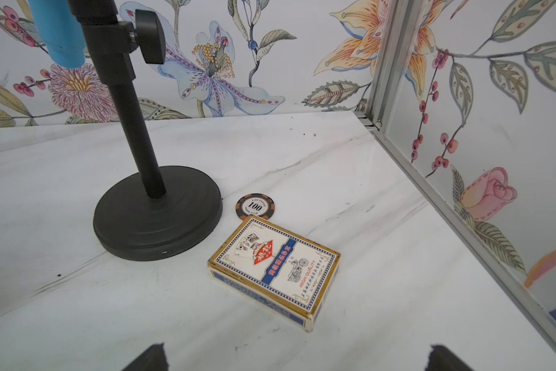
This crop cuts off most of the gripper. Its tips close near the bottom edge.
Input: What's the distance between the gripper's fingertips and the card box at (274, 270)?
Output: Around 10.6 cm
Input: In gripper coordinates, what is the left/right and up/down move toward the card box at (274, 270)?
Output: Left by 1.8 cm, then down by 3.6 cm
